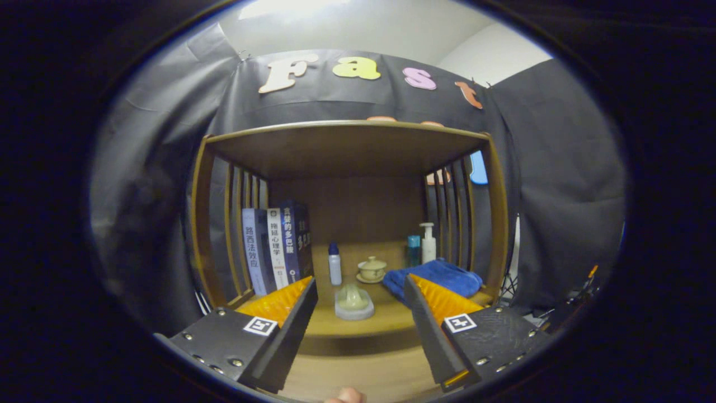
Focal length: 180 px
I wonder if the point @ 358,326 is further away from the camera than the point at 292,217.
Answer:
no
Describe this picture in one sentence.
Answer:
A wide-angle view past two black-and-orange gripper jaws shows a wooden shelf holding books, bottles, a small lidded cup and a blue cloth, with colourful letters on the dark backdrop above.
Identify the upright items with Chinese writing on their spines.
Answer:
They are books.
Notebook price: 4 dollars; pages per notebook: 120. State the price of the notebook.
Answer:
The notebook costs 4 dollars.
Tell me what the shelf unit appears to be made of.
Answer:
It appears to be made of wood.
how far away is the point at 306,333 from the camera in this shot
Report lengths in cm. Just the number.
Answer:
22.6
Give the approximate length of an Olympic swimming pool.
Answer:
50 metres
Distance of the point at 496,161 from the lens? Report lengths in cm. Just the number.
Answer:
27.4
